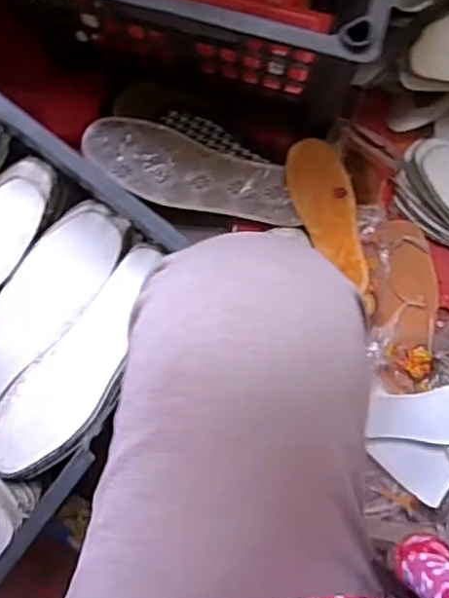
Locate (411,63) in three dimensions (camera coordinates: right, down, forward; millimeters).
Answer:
(196, -247, 656)

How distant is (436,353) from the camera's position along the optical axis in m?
0.74

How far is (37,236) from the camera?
565mm

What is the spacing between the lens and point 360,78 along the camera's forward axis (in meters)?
0.69

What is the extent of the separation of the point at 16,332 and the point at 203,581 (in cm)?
32.3

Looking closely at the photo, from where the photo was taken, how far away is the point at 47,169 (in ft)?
1.86

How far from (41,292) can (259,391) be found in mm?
329

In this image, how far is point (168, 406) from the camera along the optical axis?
0.30 meters

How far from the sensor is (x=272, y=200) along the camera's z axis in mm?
729

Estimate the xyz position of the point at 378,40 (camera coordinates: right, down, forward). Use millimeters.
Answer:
(121, -204, 492)

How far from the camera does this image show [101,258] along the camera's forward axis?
22.31 inches

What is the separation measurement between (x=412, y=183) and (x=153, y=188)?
0.991ft

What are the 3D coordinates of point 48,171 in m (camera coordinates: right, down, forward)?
(-0.155, -0.114, 0.567)

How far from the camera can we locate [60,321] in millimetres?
571

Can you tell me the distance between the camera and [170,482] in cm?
30.7

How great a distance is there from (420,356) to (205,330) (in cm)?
51.0

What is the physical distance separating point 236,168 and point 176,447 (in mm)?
477
